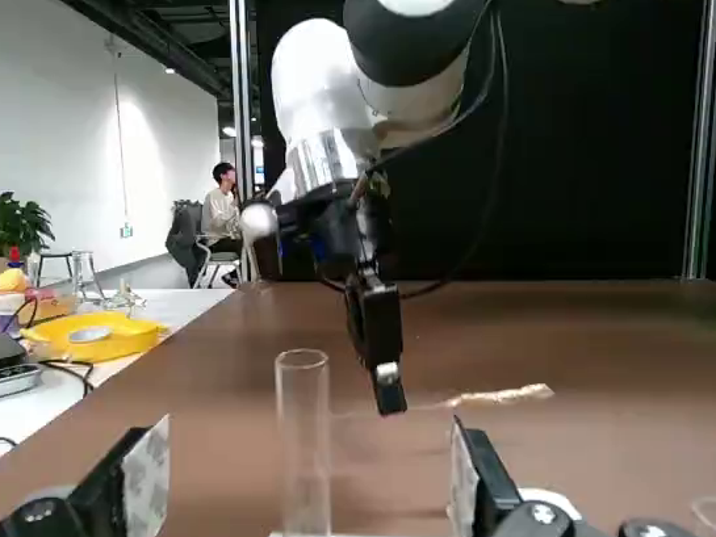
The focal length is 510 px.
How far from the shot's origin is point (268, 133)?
1.34 metres

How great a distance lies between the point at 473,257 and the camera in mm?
1367

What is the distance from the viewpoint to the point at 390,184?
134.5 centimetres

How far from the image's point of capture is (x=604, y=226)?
1.33 meters

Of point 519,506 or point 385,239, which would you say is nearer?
point 519,506

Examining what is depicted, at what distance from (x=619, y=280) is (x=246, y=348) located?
3.234 ft

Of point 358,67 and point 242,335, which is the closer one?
point 358,67

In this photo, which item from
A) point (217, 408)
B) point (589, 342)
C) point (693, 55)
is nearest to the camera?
point (217, 408)

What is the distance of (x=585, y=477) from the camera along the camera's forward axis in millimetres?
421

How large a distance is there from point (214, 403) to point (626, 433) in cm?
42.7

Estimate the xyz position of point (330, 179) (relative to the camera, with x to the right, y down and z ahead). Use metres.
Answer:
(-0.022, -0.069, 0.393)

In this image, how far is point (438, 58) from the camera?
1.147ft

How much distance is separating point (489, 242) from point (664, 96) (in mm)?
541

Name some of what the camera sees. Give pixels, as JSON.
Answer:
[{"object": "clear glass tube", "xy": [305, 440]}]

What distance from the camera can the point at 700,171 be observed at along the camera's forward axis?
1.27 meters

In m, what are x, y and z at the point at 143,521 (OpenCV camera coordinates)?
(-0.056, 0.066, 0.130)

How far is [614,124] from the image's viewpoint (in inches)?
50.54

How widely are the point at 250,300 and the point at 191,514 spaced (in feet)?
2.66
